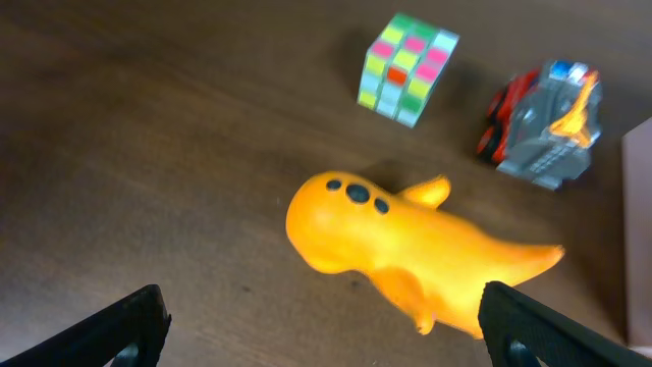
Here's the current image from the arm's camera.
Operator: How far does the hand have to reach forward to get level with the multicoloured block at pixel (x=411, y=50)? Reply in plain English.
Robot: For the fingertips to be even with the multicoloured block at pixel (x=411, y=50), the arm must advance 20.5 cm.
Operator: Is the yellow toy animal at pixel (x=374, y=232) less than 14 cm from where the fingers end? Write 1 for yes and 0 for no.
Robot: 1
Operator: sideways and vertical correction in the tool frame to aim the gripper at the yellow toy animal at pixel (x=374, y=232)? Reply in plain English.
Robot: To center the yellow toy animal at pixel (x=374, y=232) on the tool axis, the gripper moves 2.7 cm to the right and 3.2 cm down.
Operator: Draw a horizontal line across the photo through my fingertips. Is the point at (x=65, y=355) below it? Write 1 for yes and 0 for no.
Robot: 1.
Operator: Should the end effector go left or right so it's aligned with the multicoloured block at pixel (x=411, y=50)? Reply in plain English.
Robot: Relative to the gripper, the multicoloured block at pixel (x=411, y=50) is on the right.
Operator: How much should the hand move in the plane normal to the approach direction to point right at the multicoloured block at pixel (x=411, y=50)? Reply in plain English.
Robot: Aligning the claw with the multicoloured block at pixel (x=411, y=50) in the gripper frame takes 6.5 cm to the right and 5.3 cm up.
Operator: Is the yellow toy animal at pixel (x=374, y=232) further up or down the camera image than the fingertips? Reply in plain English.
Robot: The yellow toy animal at pixel (x=374, y=232) is further up in the camera image.
